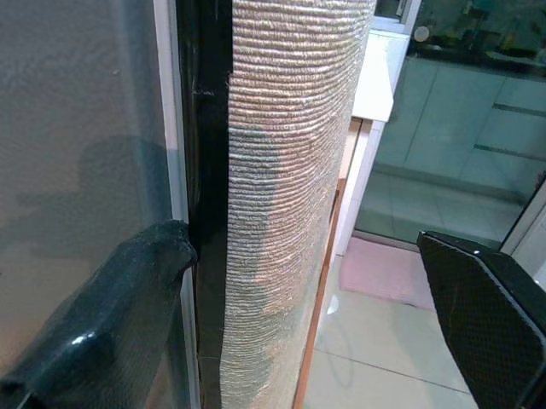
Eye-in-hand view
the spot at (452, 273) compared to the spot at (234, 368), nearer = The spot at (452, 273)
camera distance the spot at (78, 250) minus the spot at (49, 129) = 2 centimetres
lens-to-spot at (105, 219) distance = 11 centimetres
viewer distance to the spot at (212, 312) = 11 centimetres
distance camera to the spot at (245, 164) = 8 centimetres
